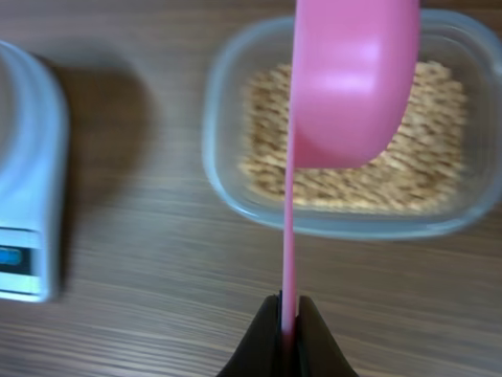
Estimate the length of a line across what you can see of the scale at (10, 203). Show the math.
Actual size ≈ 21.2 cm
Opposite edges: (13, 46), (13, 298)
Size in the image = 298 − 46 = 252 px
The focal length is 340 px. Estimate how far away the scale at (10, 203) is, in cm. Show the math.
Distance = focal length × actual size / size in the image = 340 × 21.2 / 252 = 28.6 cm
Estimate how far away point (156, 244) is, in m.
0.276
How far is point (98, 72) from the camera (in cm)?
29.7
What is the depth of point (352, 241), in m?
0.246
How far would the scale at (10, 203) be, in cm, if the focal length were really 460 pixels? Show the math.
Distance = focal length × actual size / size in the image = 460 × 21.2 / 252 = 38.7 cm
